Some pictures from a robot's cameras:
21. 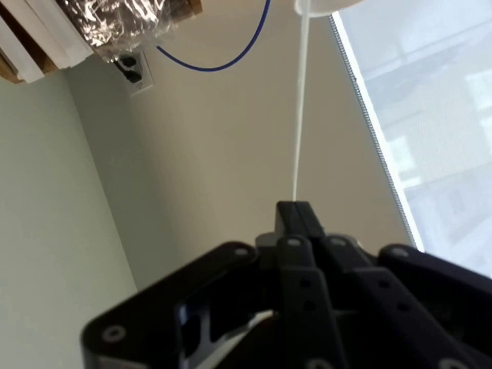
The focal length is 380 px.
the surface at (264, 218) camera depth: 0.862 meters
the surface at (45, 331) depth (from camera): 0.651 meters
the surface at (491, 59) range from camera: 0.806 meters
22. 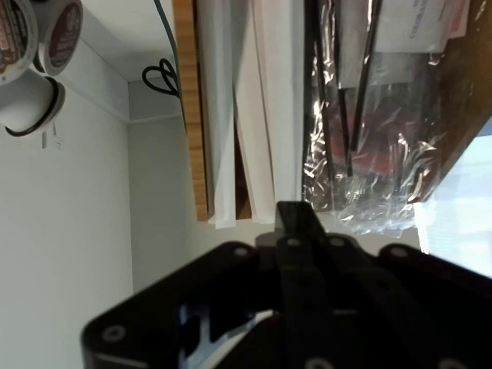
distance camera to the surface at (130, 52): 0.852 meters
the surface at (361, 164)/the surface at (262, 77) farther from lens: the surface at (361, 164)
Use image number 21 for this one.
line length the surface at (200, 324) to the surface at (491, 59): 0.923 meters
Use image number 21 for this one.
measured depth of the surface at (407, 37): 0.837 meters
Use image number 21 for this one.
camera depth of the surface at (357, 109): 0.813 meters
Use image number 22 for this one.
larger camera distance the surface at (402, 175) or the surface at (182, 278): the surface at (402, 175)
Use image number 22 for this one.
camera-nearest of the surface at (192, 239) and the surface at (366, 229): the surface at (366, 229)
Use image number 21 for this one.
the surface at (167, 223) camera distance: 0.910 meters
